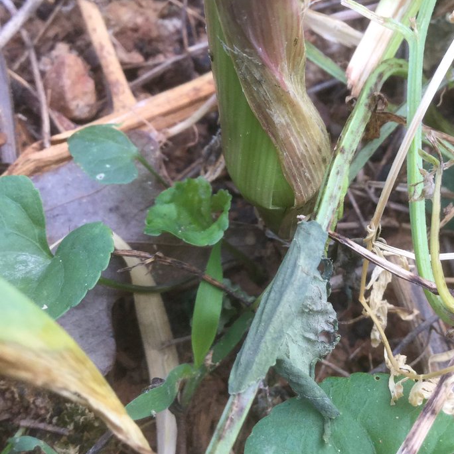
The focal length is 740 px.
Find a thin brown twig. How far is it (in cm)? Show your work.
Location: (186, 268)
Edge pixels: (115, 249), (249, 300)
Size in pixels = sqrt((249 - 115)**2 + (300 - 249)**2) = 143 px
Real size ~ 3.8 cm
Distance from the camera = focal length * real size / size in pixels = 740 * 3.8 / 143 = 19.7 cm
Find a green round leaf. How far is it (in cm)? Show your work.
Location: (190, 212)
Edge pixels: (147, 215), (229, 208)
Size in pixels = sqrt((229 - 147)**2 + (215 - 208)**2) = 82 px
Real size ~ 2.2 cm
Distance from the camera = focal length * real size / size in pixels = 740 * 2.2 / 82 = 19.9 cm
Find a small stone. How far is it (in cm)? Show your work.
Location: (69, 84)
Edge pixels: (56, 45), (83, 121)
Size in pixels = sqrt((83 - 56)**2 + (121 - 45)**2) = 81 px
Real size ~ 2.8 cm
Distance from the camera = focal length * real size / size in pixels = 740 * 2.8 / 81 = 25.6 cm
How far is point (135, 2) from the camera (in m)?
0.28
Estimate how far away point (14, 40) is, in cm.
26.2
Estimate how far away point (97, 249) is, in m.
0.18
